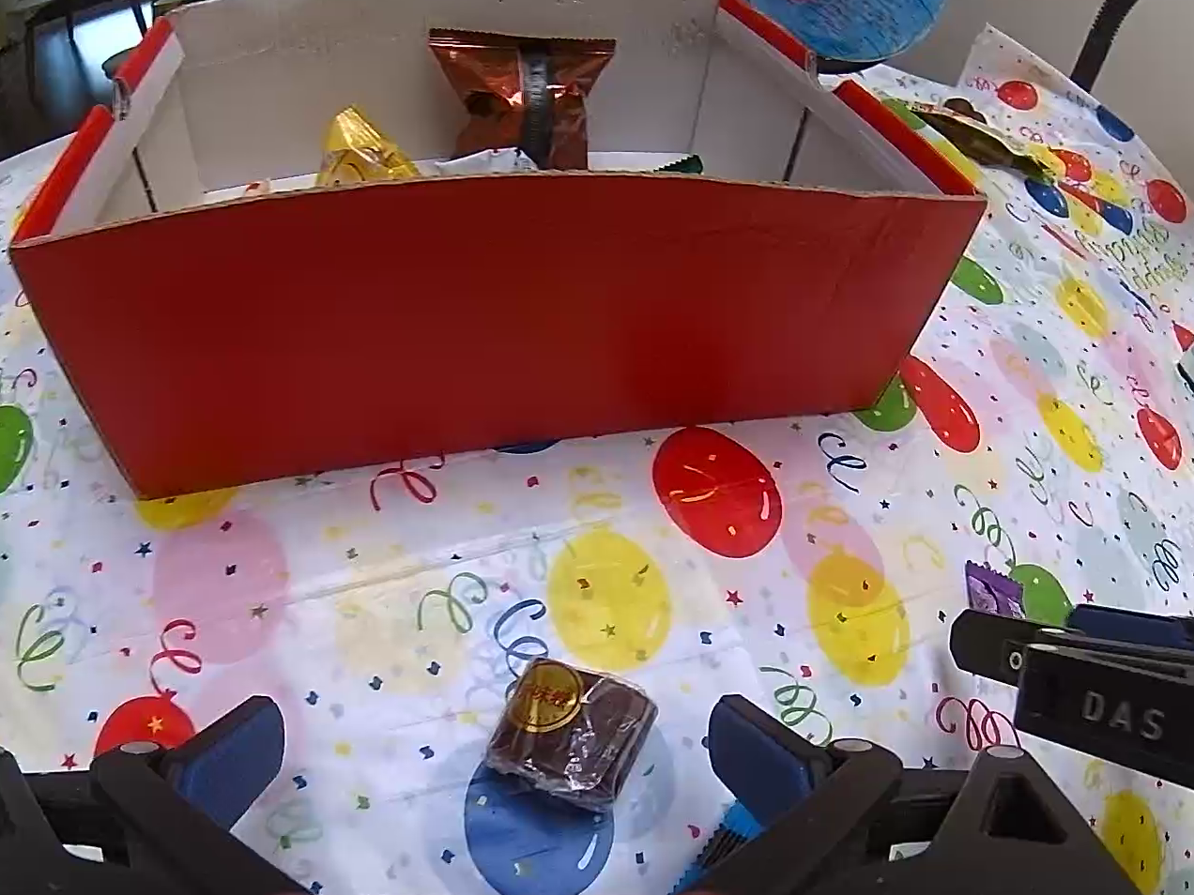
Q1. Give an estimate of the distance between the orange-brown bag at pixel (525, 99) and the yellow packet at pixel (359, 150). I need it in centimeters.
A1. I get 7.7 centimeters.

Q2. Can the hand, opened 7 centimeters, get around the brown wrapped cake?
A2. yes

Q3. What's the distance from my viewpoint to the red cardboard box? I need it in centimeters.
A3. It's about 18.2 centimeters away.

